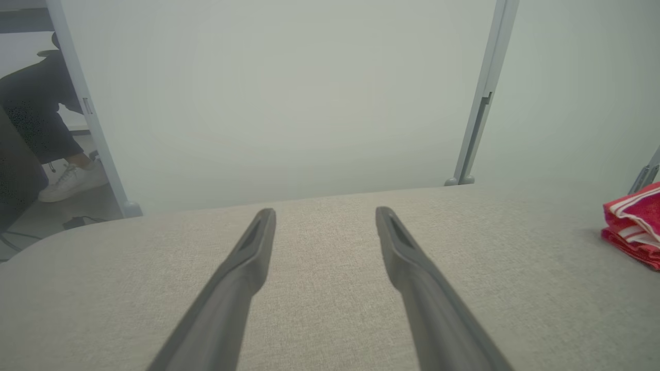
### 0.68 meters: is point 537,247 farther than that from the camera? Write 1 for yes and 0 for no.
0

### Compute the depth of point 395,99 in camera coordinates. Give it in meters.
About 0.674 meters.

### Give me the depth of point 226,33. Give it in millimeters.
About 541 millimeters.

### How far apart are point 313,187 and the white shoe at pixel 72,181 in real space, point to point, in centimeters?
~137.6 centimeters

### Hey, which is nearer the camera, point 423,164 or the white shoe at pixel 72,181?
That's point 423,164.

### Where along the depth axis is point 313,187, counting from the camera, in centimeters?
Roughly 75.7 centimeters from the viewpoint.

